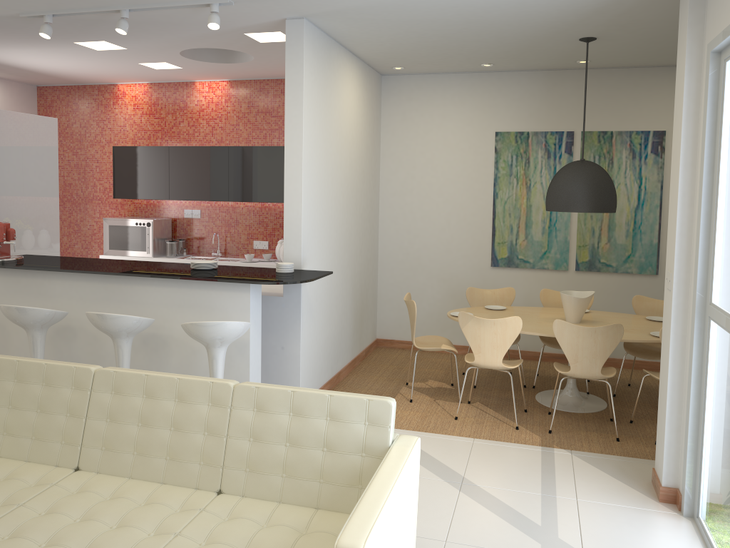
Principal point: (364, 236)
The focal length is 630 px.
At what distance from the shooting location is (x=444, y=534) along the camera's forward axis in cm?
343

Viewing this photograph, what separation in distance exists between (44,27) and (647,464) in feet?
18.1

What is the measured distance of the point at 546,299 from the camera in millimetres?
6372

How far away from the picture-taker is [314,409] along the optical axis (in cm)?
289

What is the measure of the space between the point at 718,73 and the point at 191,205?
6.25 m

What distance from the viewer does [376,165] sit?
720 cm

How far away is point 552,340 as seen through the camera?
6.10m

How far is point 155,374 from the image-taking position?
314cm

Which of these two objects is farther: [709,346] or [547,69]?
[547,69]

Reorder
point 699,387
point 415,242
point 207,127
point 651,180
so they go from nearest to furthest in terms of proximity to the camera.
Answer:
1. point 699,387
2. point 651,180
3. point 415,242
4. point 207,127

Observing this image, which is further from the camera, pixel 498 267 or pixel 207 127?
pixel 207 127

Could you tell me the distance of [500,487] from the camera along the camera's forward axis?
157 inches

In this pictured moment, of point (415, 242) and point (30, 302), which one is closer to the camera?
point (30, 302)

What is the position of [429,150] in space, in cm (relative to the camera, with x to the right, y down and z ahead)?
(74, -98, 722)

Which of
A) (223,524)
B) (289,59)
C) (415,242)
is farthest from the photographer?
(415,242)

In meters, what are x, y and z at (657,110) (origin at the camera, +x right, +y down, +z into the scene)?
(3.04, -1.30, 6.55)

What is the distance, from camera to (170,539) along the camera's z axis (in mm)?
2541

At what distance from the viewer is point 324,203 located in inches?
218

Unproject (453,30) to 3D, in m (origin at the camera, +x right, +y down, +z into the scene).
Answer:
(0.73, -1.71, 5.24)

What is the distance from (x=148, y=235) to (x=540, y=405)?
4966 mm

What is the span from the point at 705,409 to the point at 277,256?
5023mm

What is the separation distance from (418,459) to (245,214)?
18.0 ft

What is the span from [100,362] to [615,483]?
150 inches
